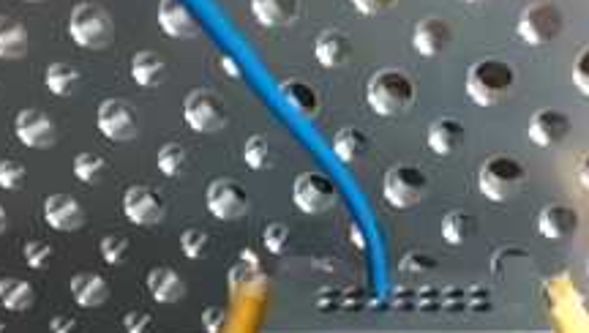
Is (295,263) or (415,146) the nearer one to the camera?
(295,263)

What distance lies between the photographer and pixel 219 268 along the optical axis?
0.189m

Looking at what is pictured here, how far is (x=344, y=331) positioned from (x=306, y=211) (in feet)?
0.215

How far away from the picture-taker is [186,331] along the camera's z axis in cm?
19.8

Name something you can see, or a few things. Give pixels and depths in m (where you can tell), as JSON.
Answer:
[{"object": "blue cable", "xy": [222, 23]}, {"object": "grey connector", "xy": [404, 323], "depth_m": 0.114}]

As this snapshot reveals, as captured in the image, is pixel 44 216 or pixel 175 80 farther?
pixel 44 216

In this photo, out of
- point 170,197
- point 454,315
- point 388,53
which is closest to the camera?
point 454,315

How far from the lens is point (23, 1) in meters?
0.178

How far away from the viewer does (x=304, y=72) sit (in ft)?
0.544

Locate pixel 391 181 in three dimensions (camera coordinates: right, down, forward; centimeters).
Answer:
(2.0, 0.3, 17.0)

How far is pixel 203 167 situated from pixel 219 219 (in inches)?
0.48

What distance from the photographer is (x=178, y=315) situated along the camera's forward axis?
197 millimetres

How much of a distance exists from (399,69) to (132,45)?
0.183 ft

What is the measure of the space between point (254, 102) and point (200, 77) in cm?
1.2

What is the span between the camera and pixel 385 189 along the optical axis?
17.0 cm

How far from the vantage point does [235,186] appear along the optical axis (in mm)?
185

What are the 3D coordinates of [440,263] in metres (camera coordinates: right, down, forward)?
(0.031, 0.021, 0.173)

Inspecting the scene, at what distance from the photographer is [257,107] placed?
0.171 m
